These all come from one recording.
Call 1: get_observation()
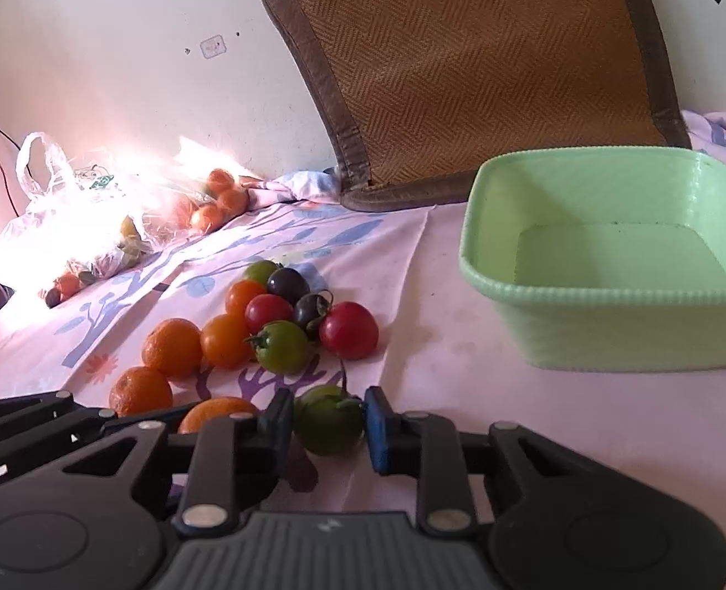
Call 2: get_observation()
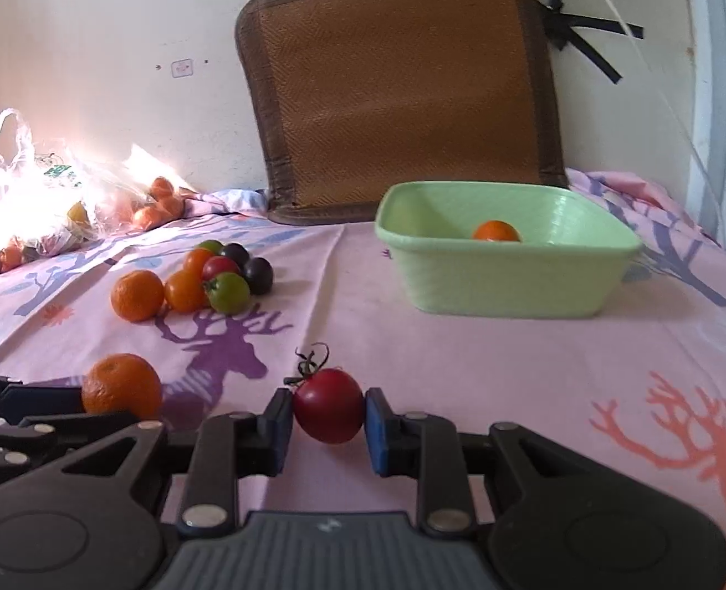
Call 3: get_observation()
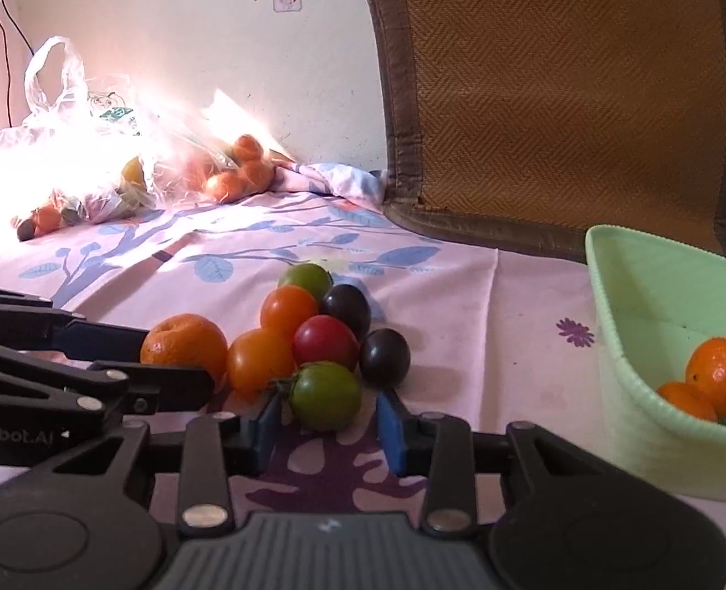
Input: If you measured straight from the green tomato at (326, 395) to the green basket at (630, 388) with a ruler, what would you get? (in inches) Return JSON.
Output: {"answer_in": 4.2}
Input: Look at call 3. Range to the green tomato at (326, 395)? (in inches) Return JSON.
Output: {"answer_in": 5.8}
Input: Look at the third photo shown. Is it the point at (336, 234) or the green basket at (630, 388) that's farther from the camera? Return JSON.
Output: {"answer": "point at (336, 234)"}
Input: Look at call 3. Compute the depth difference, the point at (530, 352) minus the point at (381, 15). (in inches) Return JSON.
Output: {"answer_in": -5.2}
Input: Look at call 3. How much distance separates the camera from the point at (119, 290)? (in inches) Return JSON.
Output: {"answer_in": 9.6}
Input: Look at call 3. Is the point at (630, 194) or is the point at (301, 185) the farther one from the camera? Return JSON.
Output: {"answer": "point at (301, 185)"}
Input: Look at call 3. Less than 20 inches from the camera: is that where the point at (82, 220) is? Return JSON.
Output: {"answer": true}
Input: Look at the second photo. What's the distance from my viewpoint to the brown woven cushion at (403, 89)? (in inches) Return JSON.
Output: {"answer_in": 18.2}
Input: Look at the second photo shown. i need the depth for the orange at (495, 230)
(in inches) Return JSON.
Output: {"answer_in": 10.8}
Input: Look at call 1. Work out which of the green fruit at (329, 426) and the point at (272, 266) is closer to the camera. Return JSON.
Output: {"answer": "green fruit at (329, 426)"}
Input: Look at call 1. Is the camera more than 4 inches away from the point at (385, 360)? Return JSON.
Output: {"answer": true}
